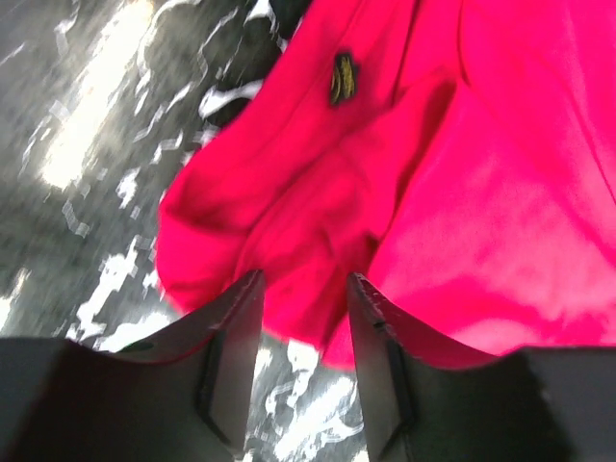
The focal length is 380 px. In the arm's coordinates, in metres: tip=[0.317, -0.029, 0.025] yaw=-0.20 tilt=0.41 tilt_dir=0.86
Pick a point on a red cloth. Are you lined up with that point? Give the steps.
Red cloth: pixel (458, 183)
Going straight down, the gripper lands at: (302, 276)
Gap right in the image: about 0.062 m
Gap up in the image: about 0.037 m
Image right, in the arm's axes = (cos(yaw), sin(yaw)) = (cos(-0.20), sin(-0.20)) = (0.980, -0.199)
Image up, in the arm's axes = (-sin(yaw), cos(yaw)) = (0.199, 0.980)
Move = gap right * image right + gap up * image up = 0.062 * (0.980, -0.199) + 0.037 * (0.199, 0.980) = (0.068, 0.024) m
Goal = tip + move = (0.317, -0.029) + (0.068, 0.024) = (0.385, -0.005) m
Distance to move = sqrt(0.068^2 + 0.024^2) = 0.072 m
Lined up (within 0.02 m)? 0.072 >= 0.02, so no
